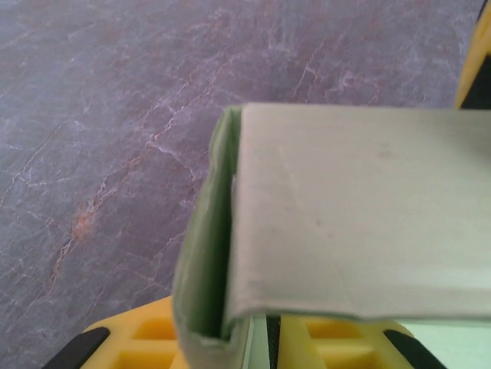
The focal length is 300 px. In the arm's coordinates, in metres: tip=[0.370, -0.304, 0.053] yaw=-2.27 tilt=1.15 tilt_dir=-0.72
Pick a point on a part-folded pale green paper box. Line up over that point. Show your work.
Part-folded pale green paper box: pixel (355, 217)
Where the gripper would land: (245, 297)
Offset right in the image: about 0.015 m
Offset up in the image: about -0.008 m, after correcting for the viewing angle (in raw pixels, the point is above the landing spot)
Image right, in the arm's axes = (cos(yaw), sin(yaw)) = (cos(-2.27), sin(-2.27)) = (-0.644, -0.765)
Image up, in the arm's axes = (-sin(yaw), cos(yaw)) = (0.765, -0.644)
Move = offset right * image right + offset up * image up = 0.015 * (-0.644, -0.765) + (-0.008) * (0.765, -0.644) = (-0.016, -0.006) m
Target = tip + move = (0.370, -0.304) + (-0.016, -0.006) = (0.354, -0.310) m
Distance to move = sqrt((-0.016)^2 + (-0.006)^2) = 0.017 m
Lined up already (within 0.02 m)? 0.017 < 0.02, so yes
